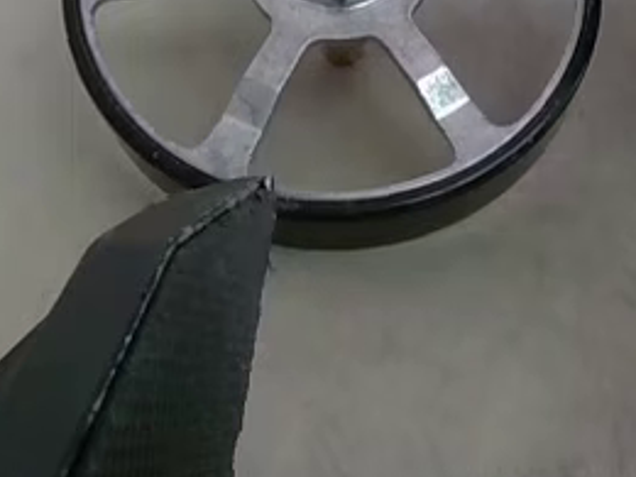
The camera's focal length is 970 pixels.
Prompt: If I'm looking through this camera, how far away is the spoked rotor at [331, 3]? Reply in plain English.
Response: Roughly 14.7 centimeters.

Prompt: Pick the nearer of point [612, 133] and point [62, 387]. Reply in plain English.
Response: The nearer one is point [62, 387].

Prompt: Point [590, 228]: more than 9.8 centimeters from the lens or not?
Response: Yep

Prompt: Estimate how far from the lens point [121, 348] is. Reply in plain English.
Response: Close to 7.0 centimeters.

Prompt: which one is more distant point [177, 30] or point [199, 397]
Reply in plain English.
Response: Point [177, 30] is farther.

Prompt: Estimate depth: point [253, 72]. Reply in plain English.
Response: About 14.6 centimeters.

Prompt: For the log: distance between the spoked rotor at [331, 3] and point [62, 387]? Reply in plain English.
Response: It comes to 9.4 centimeters.

